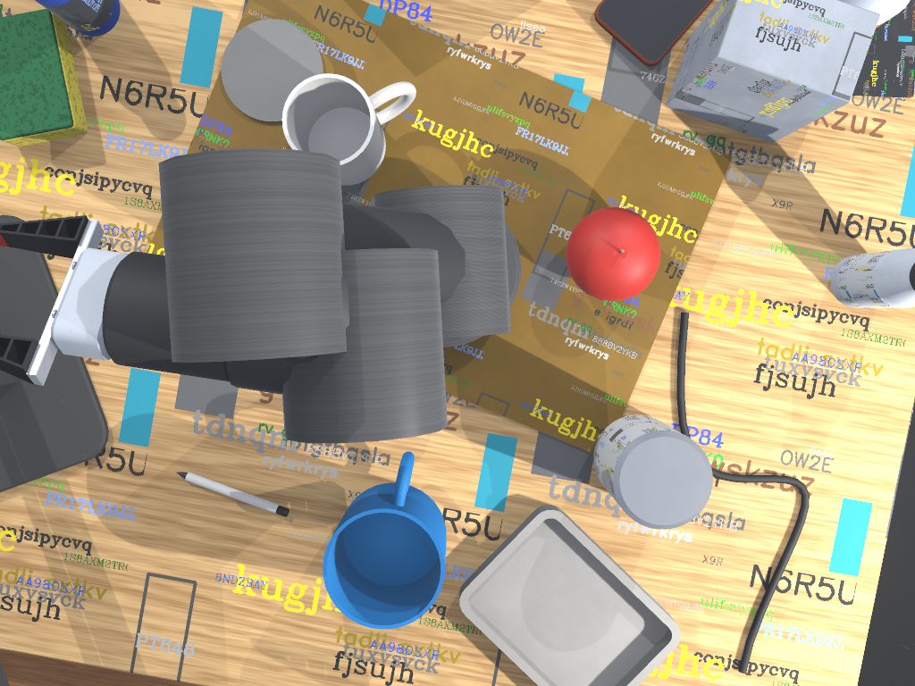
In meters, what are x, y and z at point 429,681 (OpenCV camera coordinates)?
(-0.024, 0.294, 0.806)

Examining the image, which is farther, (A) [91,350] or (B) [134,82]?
(B) [134,82]

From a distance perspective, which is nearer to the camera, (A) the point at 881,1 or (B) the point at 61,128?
(A) the point at 881,1

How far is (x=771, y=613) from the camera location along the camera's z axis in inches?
31.64

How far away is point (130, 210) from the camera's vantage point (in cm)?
79.1

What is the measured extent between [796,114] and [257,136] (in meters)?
0.432

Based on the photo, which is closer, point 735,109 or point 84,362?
point 735,109

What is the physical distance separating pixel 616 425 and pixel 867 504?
23.3 cm

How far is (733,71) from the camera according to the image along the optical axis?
2.128 ft

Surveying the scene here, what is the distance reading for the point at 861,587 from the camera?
80.3cm

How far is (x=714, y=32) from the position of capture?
0.672 metres

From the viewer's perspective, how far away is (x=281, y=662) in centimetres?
80.6

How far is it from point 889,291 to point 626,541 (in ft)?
0.965

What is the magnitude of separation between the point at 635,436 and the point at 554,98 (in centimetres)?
29.4

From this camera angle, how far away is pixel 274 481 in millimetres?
800

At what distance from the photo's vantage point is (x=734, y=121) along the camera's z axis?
763mm

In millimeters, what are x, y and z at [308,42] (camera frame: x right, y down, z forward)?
(-125, -252, 780)
